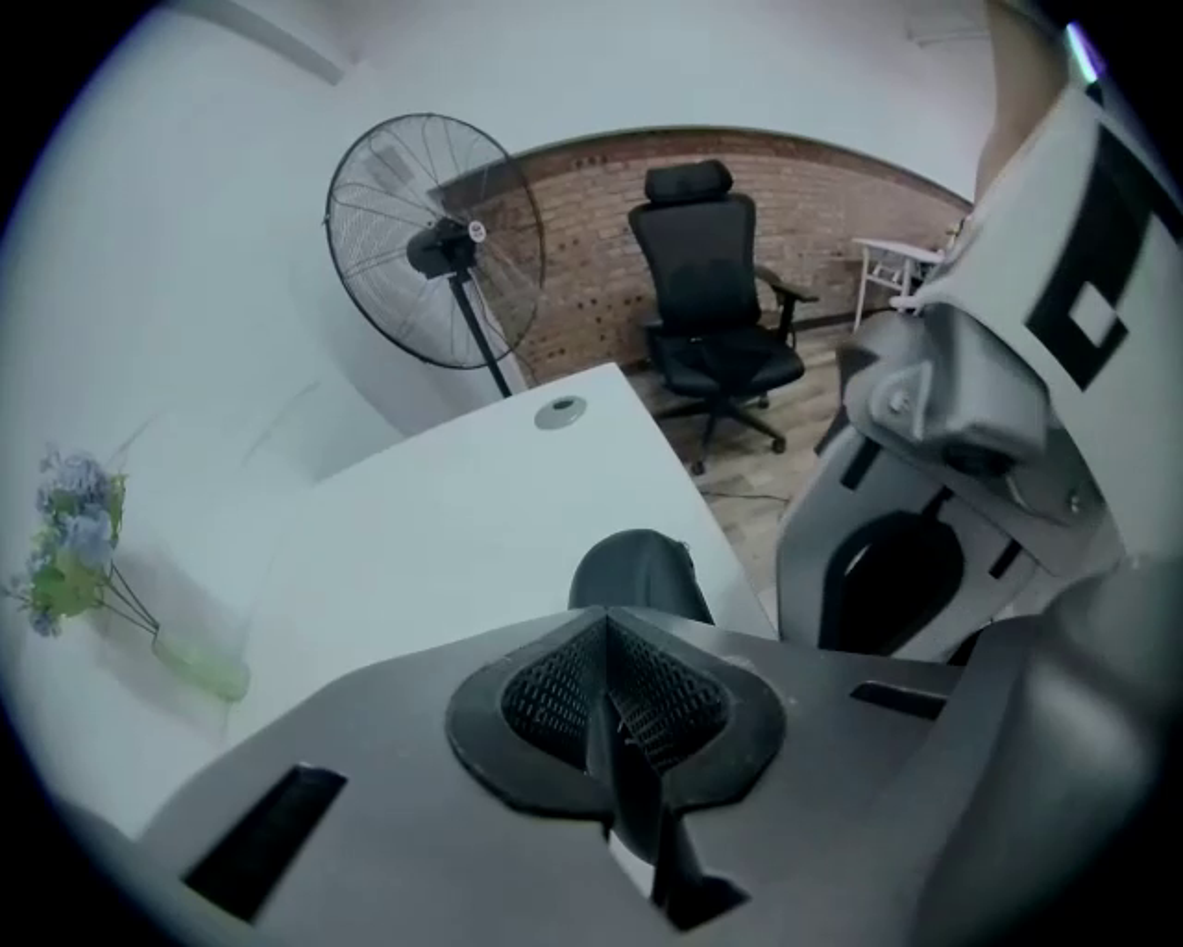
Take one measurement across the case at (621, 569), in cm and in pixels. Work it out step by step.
Real span: about 6.1 cm
Opposite edges: (579, 565), (695, 577)
Span in pixels = sqrt((695 - 579)^2 + (577 - 565)^2) = 117 px
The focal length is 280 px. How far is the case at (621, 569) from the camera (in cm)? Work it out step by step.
Depth = focal length * real span / span in pixels = 280 * 6.1 / 117 = 14.6 cm
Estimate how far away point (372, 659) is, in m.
0.165
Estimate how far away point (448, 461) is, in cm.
32.0
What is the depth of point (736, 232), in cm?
83.6
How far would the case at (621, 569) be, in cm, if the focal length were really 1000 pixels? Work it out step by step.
Depth = focal length * real span / span in pixels = 1000 * 6.1 / 117 = 52.1 cm
